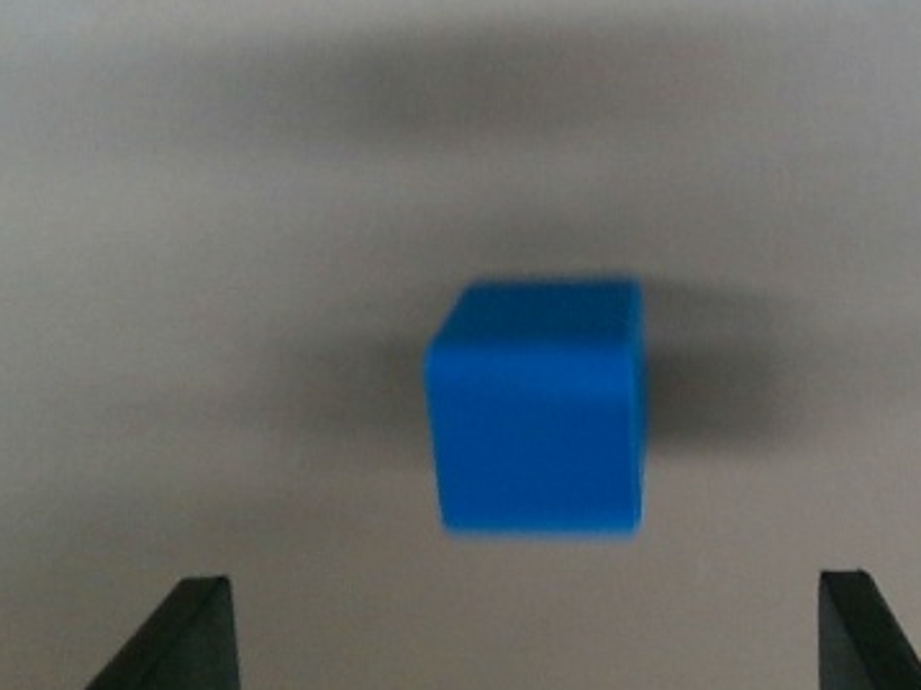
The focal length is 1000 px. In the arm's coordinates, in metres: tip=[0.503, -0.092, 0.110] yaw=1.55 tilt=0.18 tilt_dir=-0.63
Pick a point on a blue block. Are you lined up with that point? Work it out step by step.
Blue block: at (532, 375)
Spot straight below the gripper: (574, 411)
Error right in the picture ≈ -0.009 m
Error up in the picture ≈ 0.008 m
Picture right, in the arm's axes = (cos(yaw), sin(yaw)) = (cos(1.55), sin(1.55)) = (0.021, 1.000)
Picture up, in the arm's axes = (-sin(yaw), cos(yaw)) = (-1.000, 0.021)
Move = error right · picture right + error up · picture up = -0.009 · (0.021, 1.000) + 0.008 · (-1.000, 0.021) = (-0.008, -0.009) m
Target = tip + move = (0.503, -0.092) + (-0.008, -0.009) = (0.495, -0.101) m
Length of the move = √((-0.008)² + (-0.009)²) = 0.012 m
Lined up (within 0.02 m)? 0.012 < 0.02, so yes
